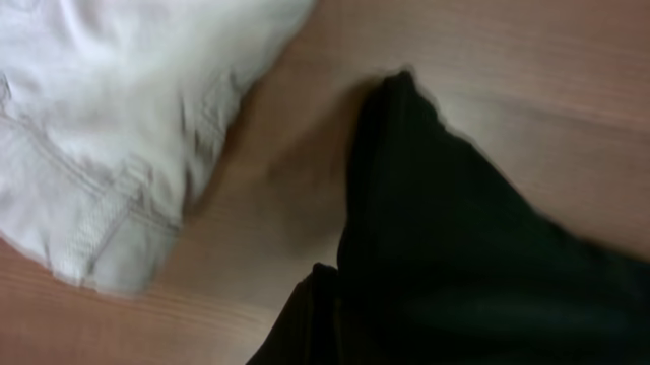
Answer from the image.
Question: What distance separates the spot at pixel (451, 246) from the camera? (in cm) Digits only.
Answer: 26.3

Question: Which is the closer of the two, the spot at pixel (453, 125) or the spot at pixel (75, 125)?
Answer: spot at pixel (75, 125)

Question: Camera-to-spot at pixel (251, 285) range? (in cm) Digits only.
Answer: 27.8

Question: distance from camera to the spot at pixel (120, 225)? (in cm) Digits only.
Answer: 14.6

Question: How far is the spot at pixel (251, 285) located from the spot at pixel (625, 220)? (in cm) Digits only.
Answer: 30.6

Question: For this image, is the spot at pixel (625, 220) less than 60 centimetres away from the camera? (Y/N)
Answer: Y

